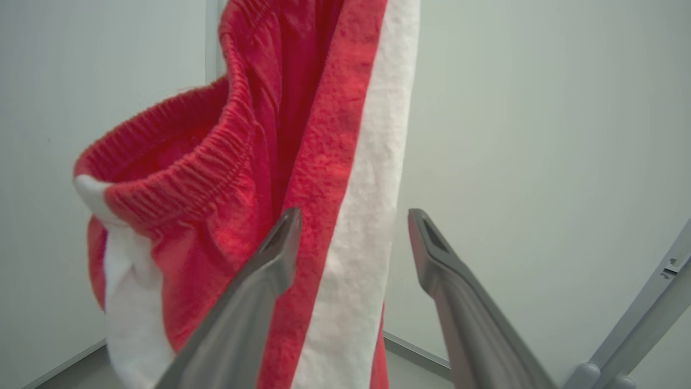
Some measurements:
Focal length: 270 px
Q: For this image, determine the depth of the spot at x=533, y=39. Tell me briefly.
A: Close to 41.9 cm.
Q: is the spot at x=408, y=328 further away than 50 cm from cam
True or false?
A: True.
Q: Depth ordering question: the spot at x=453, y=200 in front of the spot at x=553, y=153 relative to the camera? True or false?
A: False.
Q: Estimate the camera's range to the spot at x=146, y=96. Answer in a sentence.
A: That's 47.7 cm.
